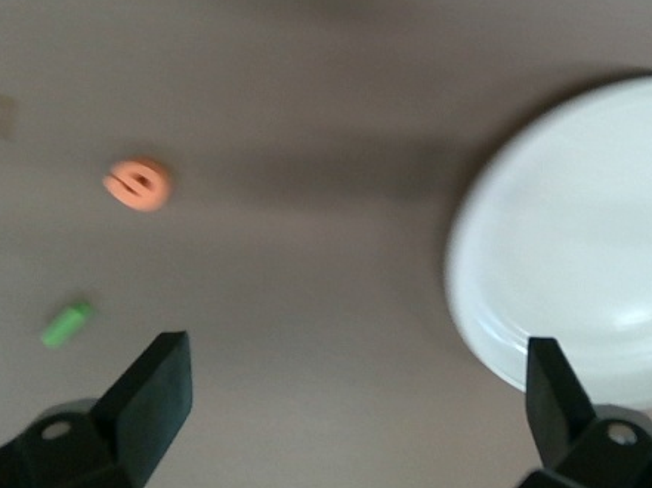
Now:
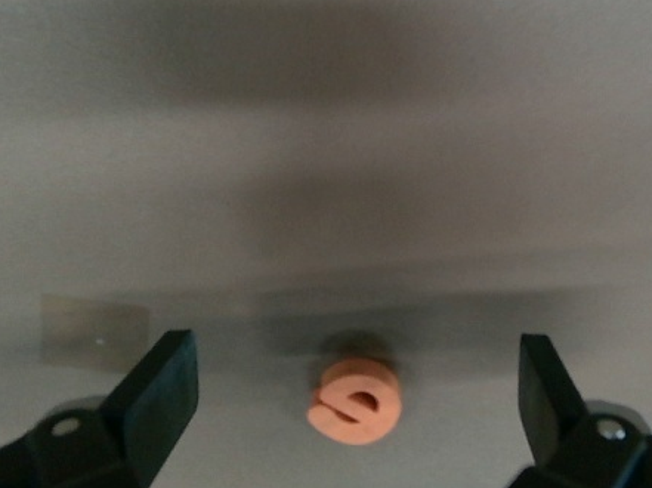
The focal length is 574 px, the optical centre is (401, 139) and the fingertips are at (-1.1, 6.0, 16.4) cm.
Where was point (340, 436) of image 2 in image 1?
[125, 200]
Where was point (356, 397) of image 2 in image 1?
[137, 178]
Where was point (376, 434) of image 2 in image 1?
[147, 203]
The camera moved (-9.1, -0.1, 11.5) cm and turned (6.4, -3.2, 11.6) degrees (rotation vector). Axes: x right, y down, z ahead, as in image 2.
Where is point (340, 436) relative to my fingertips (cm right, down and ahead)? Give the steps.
Same point in image 1: (125, 200)
Lens distortion: small
With the camera's turn undone = (125, 200) rotated by (-6.4, 3.2, -11.6) degrees = (182, 315)
Parallax in x = 182 − 340 = -158 px
Pixels from centre = 182 − 401 = -219 px
Depth = (focal length × move right − pixels from centre × move ahead) ÷ parallax = (574 × (-9.1) − (-219) × 11.5) ÷ (-158) = (-5223.4 − (-2518.5)) ÷ (-158) = -2704.9 ÷ (-158) = 17.1 cm
Right of the camera = (x − centre x) × depth ÷ focal length = (340 − 401) × 17.1 ÷ 574 = -1.8 cm
Down from the camera = (y − centre y) × depth ÷ focal length = (436 − 139) × 17.1 ÷ 574 = 8.8 cm
Offset = (right, down, depth) − fingertips = (-1.8, 8.8, 17.1) − (-1.1, 6.0, 16.4) = (-0.7, 2.8, 0.7) cm
If I closed now, would that point be between the fingertips? no
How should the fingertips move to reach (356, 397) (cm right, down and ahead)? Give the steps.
Same point in image 1: (137, 178)
Lens distortion: small
With the camera's turn undone = (137, 178) rotated by (-6.4, 3.2, -11.6) degrees = (190, 290)
Parallax in x = 190 − 356 = -166 px
Pixels from centre = 190 − 401 = -211 px
Depth = (focal length × move right − pixels from centre × move ahead) ÷ parallax = (574 × (-9.1) − (-211) × 11.5) ÷ (-166) = (-5223.4 − (-2426.5)) ÷ (-166) = -2796.9 ÷ (-166) = 16.8 cm
Right of the camera = (x − centre x) × depth ÷ focal length = (356 − 401) × 16.8 ÷ 574 = -1.3 cm
Down from the camera = (y − centre y) × depth ÷ focal length = (397 − 139) × 16.8 ÷ 574 = 7.6 cm
Offset = (right, down, depth) − fingertips = (-1.3, 7.6, 16.8) − (-1.1, 6.0, 16.4) = (-0.2, 1.6, 0.4) cm
If I closed now, would that point be between the fingertips? maybe
